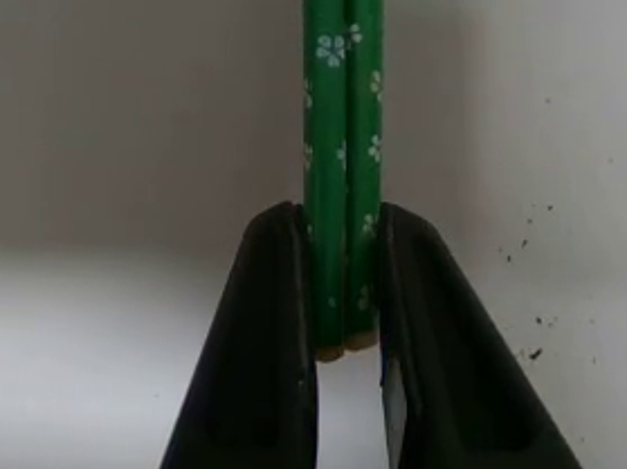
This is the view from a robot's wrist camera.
- How far away from the viewer does point [353, 3] sit? (Unit: cm) Number only.
= 11.3
- Straight-line distance, point [73, 153] to point [515, 30]? (Unit: cm) Number only.
= 8.4
- What's the range from the camera to point [515, 30]? (Unit: cm) Number only.
= 13.4
- Which one is deeper in the image, point [48, 28] or point [518, 306]?
= point [518, 306]
- How far off is point [3, 268] from whoever took this picture? (Unit: cm) Number only.
= 14.2
